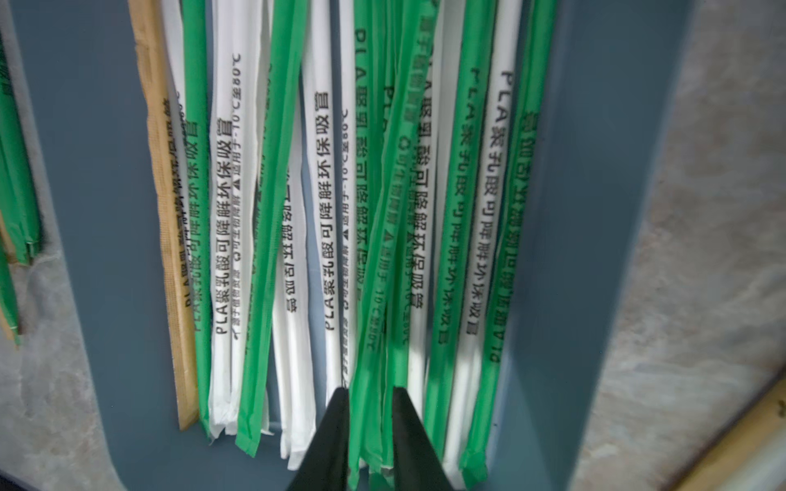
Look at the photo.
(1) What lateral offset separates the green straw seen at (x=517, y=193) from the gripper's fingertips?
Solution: Roughly 48 mm to the right.
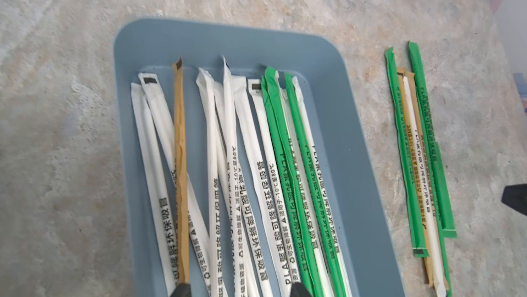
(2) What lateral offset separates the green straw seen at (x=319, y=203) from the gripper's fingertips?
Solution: Roughly 63 mm to the right.
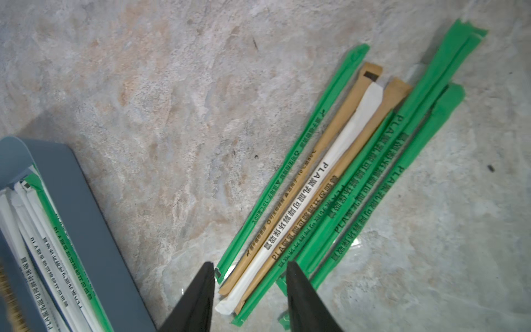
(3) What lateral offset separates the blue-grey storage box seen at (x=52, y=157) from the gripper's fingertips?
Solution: Roughly 211 mm to the left.
